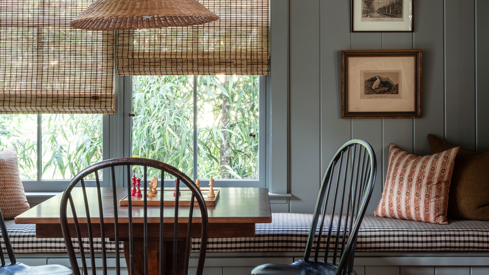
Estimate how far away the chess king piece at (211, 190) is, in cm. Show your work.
Edges: (211, 176), (213, 199)
Real span ≈ 10.0 cm
Apparent span = sqrt((213 - 211)^2 + (199 - 176)^2) = 23 px
Focal length ≈ 540 px
Distance from the camera = focal length * real span / apparent span = 540 * 10.0 / 23 = 234.8 cm
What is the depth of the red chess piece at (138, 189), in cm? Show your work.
Edges: (138, 177), (138, 198)
Real span ≈ 9.0 cm
Apparent span = 198 - 177 = 21 px
Distance from the camera = focal length * real span / apparent span = 540 * 9.0 / 21 = 231.4 cm
